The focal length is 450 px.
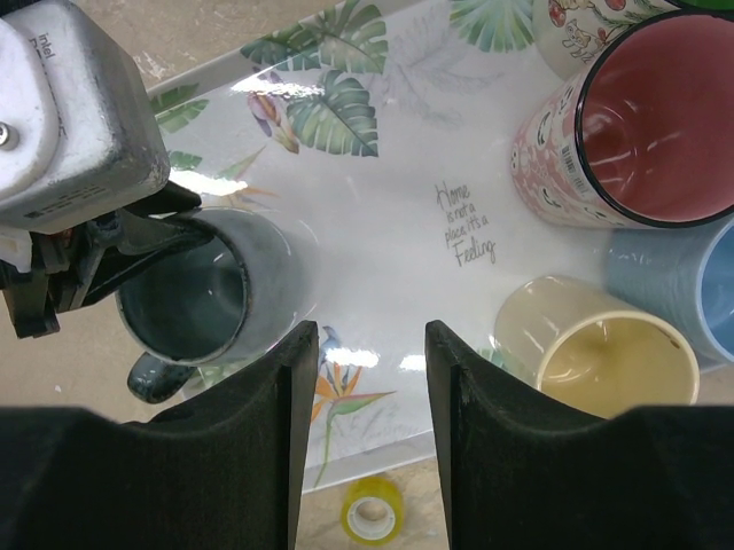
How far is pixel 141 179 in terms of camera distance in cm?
11.5

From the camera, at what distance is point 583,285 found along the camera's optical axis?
0.931 ft

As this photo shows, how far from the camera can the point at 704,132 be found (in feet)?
0.724

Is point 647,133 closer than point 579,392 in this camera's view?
Yes

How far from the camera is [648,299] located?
0.257 m

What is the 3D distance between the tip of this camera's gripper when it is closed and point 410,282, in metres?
0.169

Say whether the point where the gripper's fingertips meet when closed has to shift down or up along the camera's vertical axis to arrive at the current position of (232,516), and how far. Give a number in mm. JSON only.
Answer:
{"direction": "down", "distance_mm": 19}

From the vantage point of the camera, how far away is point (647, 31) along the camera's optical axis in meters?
0.180

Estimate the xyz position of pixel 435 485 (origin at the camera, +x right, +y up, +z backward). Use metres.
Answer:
(0.047, -0.157, -0.345)

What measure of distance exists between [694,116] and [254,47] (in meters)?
0.258

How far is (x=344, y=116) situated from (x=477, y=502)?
27.7cm

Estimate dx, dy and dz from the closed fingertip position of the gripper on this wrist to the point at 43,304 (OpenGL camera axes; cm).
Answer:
(-12.8, 0.7, -2.4)

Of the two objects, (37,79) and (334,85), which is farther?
(334,85)

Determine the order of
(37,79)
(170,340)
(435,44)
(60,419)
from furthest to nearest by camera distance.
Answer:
1. (435,44)
2. (170,340)
3. (37,79)
4. (60,419)

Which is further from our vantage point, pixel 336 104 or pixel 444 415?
pixel 336 104

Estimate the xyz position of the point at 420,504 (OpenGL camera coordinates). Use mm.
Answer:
(36, -174, -349)

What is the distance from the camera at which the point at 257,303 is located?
0.798 ft

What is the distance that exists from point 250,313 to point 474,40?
225mm

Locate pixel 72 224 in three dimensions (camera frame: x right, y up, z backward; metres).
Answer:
(-0.090, 0.017, -0.133)

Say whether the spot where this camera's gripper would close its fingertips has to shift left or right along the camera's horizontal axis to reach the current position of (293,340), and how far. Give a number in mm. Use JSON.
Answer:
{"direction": "left", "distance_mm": 21}

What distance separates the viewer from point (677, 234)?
0.240 metres

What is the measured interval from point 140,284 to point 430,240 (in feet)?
0.596

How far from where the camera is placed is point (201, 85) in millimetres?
305

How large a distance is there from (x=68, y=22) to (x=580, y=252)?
29.5 centimetres

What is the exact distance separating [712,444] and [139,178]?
0.404ft

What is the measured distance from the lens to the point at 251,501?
0.227 ft

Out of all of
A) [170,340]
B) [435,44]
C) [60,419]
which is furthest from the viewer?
[435,44]
